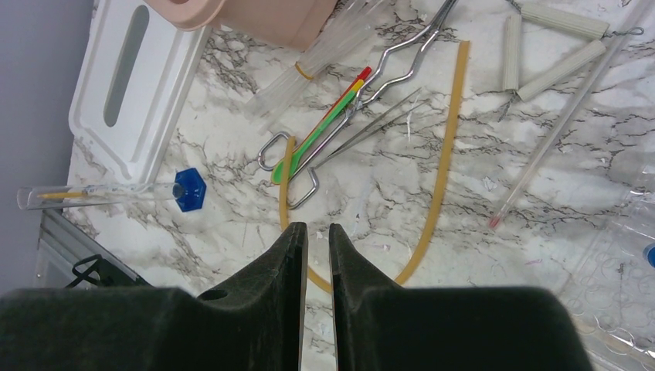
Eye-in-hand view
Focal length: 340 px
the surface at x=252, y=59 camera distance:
36.6 cm
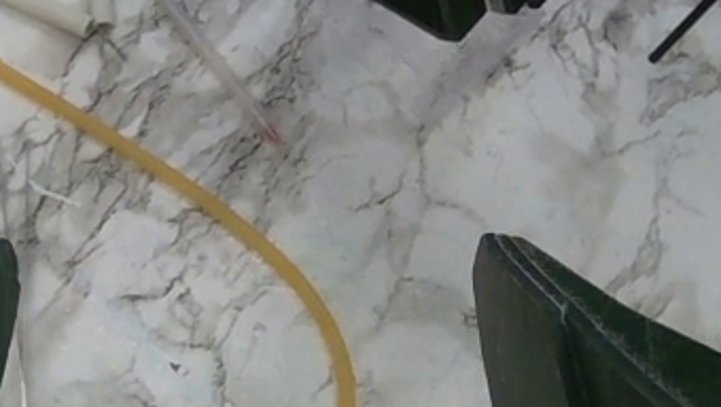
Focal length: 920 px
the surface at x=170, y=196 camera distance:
40.9 cm
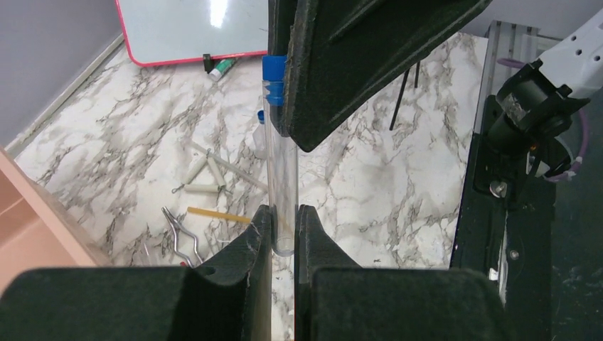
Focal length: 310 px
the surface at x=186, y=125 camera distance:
53.7 cm
